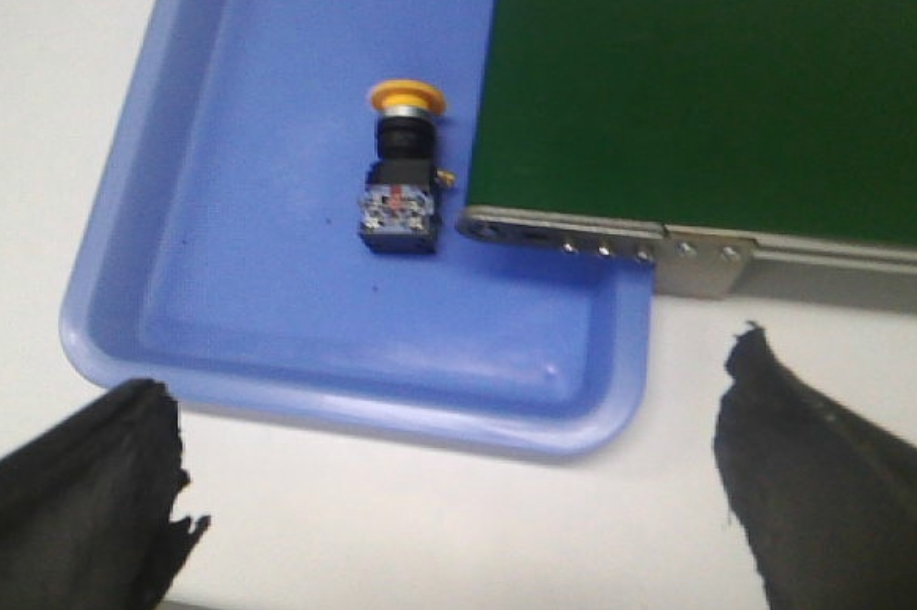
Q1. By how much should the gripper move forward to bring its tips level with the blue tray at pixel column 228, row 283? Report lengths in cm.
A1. 25.4

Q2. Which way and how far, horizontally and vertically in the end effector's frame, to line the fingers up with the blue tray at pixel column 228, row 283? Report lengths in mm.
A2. left by 103 / down by 78

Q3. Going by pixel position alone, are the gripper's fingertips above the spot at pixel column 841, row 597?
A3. yes

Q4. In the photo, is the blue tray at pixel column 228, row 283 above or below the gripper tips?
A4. above

